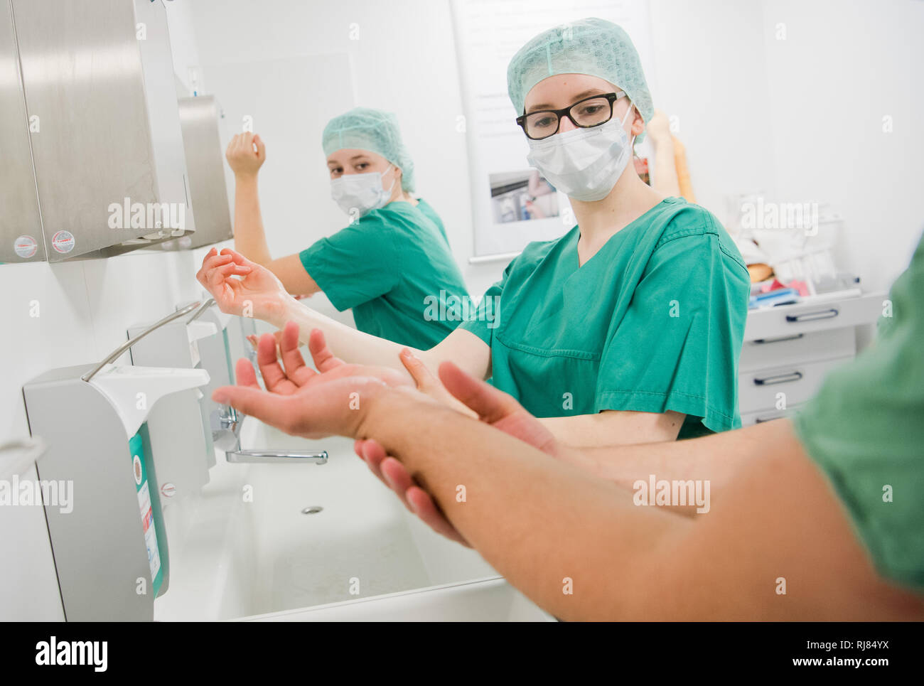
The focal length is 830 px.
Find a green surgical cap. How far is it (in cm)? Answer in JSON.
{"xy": [581, 58], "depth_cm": 108.3}
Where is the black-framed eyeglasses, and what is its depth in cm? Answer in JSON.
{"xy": [573, 112], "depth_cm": 111.9}
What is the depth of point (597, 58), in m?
1.083
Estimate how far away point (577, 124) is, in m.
1.113
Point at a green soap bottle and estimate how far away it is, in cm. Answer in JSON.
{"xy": [148, 507], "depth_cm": 89.8}
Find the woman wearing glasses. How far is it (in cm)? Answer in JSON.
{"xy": [587, 285], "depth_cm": 106.4}
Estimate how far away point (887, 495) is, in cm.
48.4
